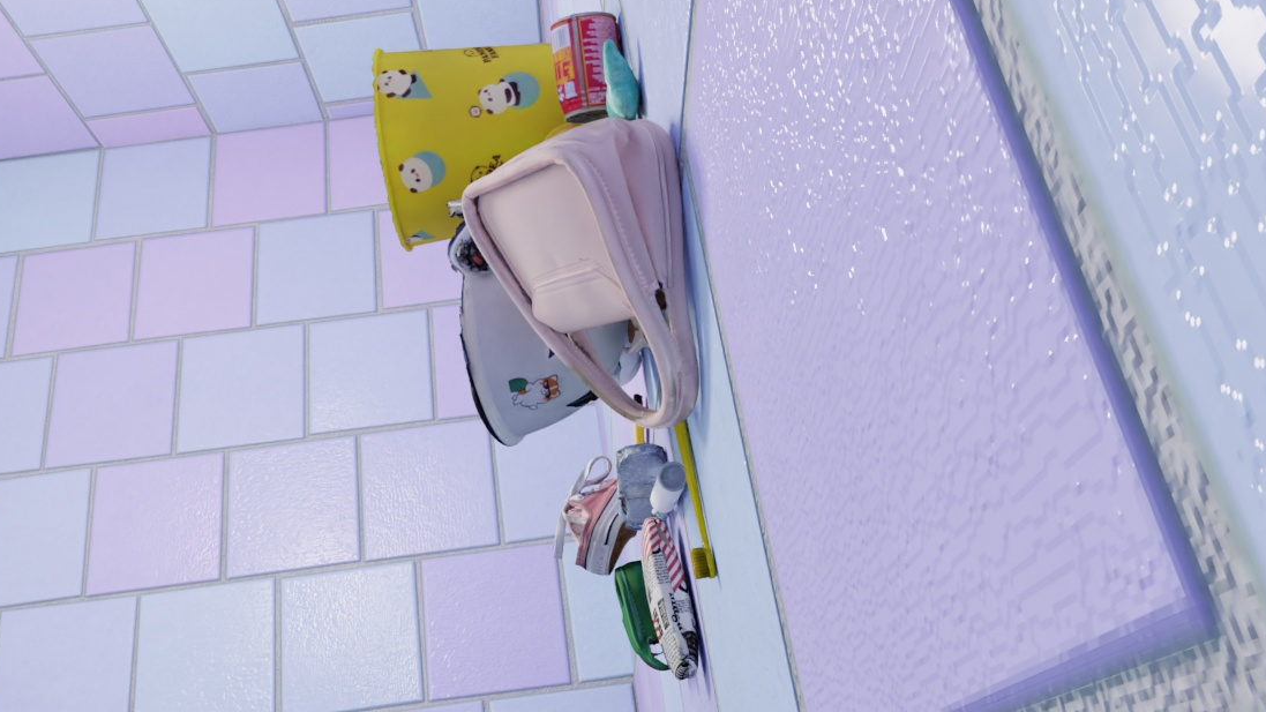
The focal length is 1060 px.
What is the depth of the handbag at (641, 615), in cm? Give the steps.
Edge pixels: (627, 563), (657, 670)
Real size parallel to the image plane ≈ 12.2 cm
Size in the image = √((657 − 627)² + (670 − 563)²) = 111 px
Depth = focal length × real size / size in the image = 1060 × 12.2 / 111 = 116.5 cm
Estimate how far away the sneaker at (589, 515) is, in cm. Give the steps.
Edge pixels: (599, 456), (599, 575)
Real size parallel to the image plane ≈ 14.1 cm
Size in the image = 575 − 456 = 119 px
Depth = focal length × real size / size in the image = 1060 × 14.1 / 119 = 125.6 cm
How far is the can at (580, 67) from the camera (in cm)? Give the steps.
Edge pixels: (581, 13), (596, 119)
Real size parallel to the image plane ≈ 10.4 cm
Size in the image = √((596 − 581)² + (119 − 13)²) = 107 px
Depth = focal length × real size / size in the image = 1060 × 10.4 / 107 = 103.0 cm
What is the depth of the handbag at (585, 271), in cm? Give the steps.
Edge pixels: (638, 120), (640, 426)
Real size parallel to the image plane ≈ 23.1 cm
Size in the image = √((640 − 638)² + (426 − 120)²) = 306 px
Depth = focal length × real size / size in the image = 1060 × 23.1 / 306 = 80.0 cm
